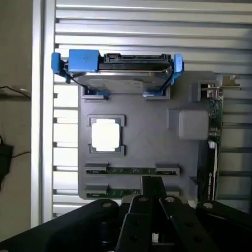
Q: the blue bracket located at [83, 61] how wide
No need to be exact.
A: 3 centimetres
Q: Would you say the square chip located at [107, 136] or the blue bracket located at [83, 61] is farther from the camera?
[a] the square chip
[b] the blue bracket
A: a
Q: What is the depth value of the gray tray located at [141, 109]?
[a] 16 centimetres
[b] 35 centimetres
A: b
